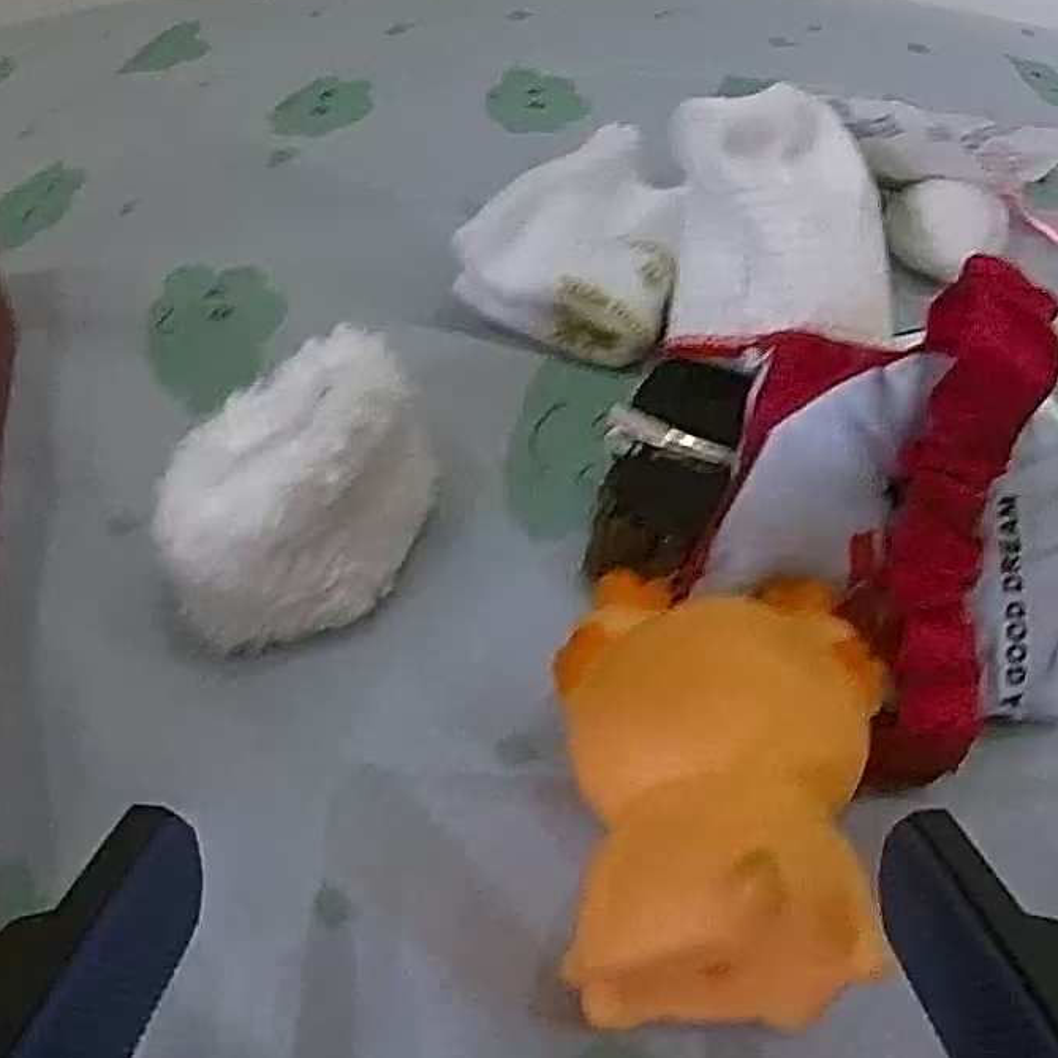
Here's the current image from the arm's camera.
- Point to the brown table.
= not in view
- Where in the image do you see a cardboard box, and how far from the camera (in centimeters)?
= not in frame
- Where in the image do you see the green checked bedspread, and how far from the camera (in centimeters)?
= no green checked bedspread visible
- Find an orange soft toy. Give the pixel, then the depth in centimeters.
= (x=714, y=810), 14 cm
